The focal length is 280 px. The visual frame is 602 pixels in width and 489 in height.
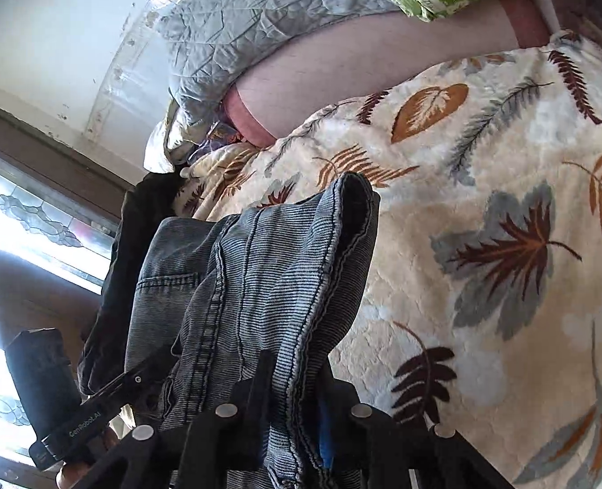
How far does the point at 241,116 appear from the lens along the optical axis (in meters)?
0.624

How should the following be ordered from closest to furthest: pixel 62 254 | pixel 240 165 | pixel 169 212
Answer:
pixel 240 165 < pixel 169 212 < pixel 62 254

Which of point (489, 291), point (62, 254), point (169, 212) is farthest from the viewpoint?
point (62, 254)

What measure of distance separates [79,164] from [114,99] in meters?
0.397

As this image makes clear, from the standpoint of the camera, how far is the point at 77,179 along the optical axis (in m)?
0.974

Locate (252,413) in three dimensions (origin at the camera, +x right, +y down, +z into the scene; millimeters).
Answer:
(-14, 50, 70)

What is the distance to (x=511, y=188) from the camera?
213mm

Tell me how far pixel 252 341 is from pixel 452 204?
0.237 metres

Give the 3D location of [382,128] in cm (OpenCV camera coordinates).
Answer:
(12.5, -18.2, 38.5)

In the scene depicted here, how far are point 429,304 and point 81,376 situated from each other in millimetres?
790

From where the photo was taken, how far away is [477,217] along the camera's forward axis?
22.8cm

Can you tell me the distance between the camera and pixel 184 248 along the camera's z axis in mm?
209

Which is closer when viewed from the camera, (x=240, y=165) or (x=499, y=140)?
(x=499, y=140)

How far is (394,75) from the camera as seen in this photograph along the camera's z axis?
44.3 cm

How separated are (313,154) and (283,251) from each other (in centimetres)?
37.1

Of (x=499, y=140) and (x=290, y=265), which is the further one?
(x=499, y=140)

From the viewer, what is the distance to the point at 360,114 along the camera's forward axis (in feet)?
1.468

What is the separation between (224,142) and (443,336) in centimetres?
70.0

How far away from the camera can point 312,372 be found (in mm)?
94

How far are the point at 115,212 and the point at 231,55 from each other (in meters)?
1.028

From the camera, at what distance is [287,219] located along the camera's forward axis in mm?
140

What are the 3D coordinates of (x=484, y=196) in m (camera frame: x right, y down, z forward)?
(0.184, -0.055, 0.231)

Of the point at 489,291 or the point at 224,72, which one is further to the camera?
the point at 224,72
